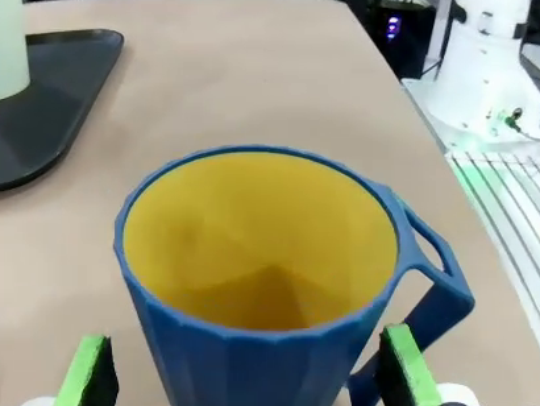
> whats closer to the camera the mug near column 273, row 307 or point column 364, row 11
mug near column 273, row 307
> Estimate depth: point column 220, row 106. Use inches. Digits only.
16.8
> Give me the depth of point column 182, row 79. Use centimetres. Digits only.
47.0
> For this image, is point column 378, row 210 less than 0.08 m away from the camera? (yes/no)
no
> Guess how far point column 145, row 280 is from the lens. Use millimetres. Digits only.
134
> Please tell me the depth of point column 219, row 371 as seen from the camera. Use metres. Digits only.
0.110
